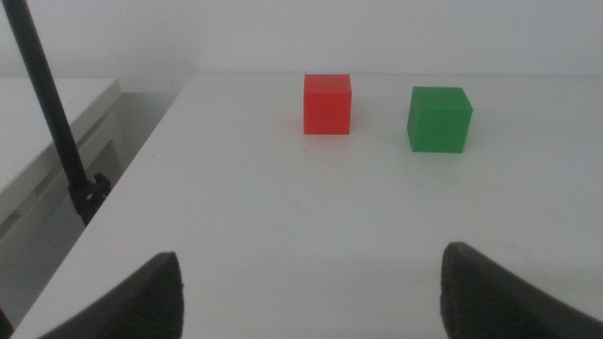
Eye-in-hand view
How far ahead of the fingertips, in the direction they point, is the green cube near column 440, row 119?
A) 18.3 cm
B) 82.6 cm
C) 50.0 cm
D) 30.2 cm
D
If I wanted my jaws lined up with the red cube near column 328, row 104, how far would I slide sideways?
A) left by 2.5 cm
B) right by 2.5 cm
B
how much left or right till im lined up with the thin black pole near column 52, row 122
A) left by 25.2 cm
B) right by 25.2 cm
A
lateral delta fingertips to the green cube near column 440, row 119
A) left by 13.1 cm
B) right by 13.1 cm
B
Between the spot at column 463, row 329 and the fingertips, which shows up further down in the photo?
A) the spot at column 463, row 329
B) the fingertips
A
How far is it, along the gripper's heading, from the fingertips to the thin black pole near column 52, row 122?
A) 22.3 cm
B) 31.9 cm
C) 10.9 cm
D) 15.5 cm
B
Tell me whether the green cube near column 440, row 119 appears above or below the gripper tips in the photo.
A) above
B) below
A
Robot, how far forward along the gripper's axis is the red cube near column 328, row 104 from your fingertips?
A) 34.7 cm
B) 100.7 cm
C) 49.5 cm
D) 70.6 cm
A
